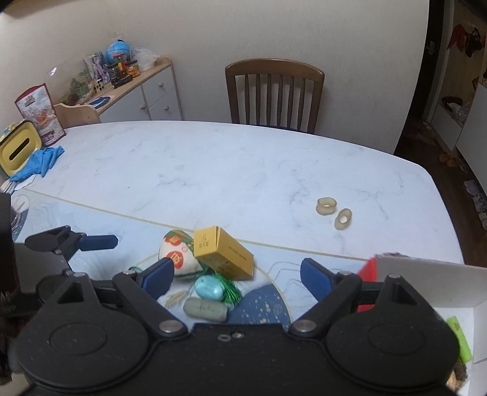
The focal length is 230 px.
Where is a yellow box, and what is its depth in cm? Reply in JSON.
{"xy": [215, 248], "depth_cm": 22.5}
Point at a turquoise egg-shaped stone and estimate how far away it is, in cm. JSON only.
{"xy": [208, 288], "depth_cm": 25.1}
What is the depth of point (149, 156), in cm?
46.1
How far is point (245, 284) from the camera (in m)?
0.273
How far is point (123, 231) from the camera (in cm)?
33.5
